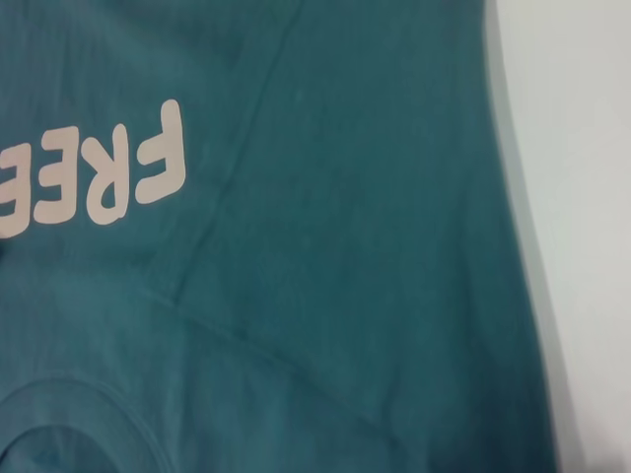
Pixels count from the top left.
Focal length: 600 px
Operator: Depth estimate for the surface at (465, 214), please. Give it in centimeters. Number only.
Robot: 22.2
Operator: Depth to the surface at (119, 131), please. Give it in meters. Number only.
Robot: 0.323
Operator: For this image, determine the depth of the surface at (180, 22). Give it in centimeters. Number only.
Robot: 31.0
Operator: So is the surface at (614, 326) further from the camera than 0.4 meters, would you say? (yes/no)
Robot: no
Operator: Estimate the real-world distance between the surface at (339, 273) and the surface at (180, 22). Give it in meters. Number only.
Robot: 0.163
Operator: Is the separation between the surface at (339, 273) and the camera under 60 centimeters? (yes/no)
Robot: yes
